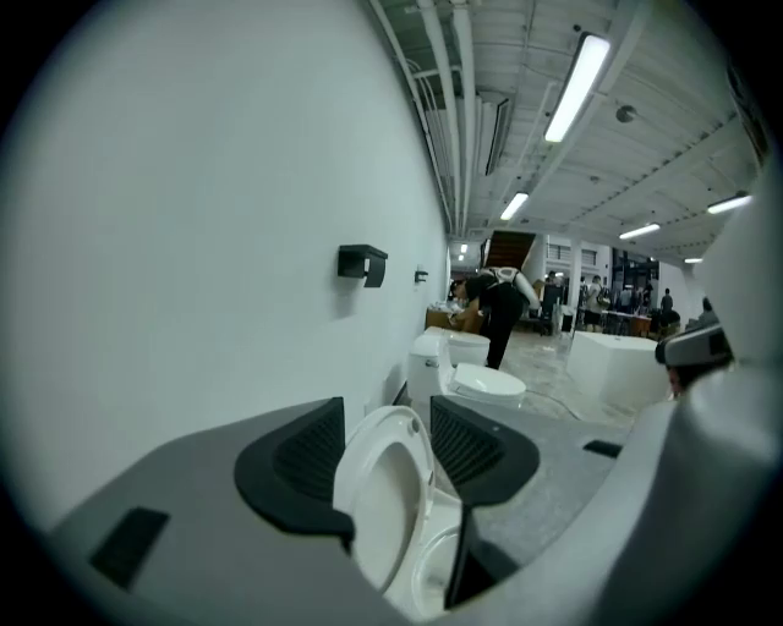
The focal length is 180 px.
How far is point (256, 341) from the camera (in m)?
0.325
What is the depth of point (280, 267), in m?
0.367
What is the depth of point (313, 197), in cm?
41.8
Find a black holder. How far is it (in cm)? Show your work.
Pixel: (351, 257)
Edges: (359, 277), (364, 244)
Size in pixels = sqrt((364 - 359)^2 + (277 - 244)^2) = 33 px
True size ≈ 10.0 cm
Distance from the camera = focal length * true size / size in pixels = 180 * 10.0 / 33 = 54.5 cm
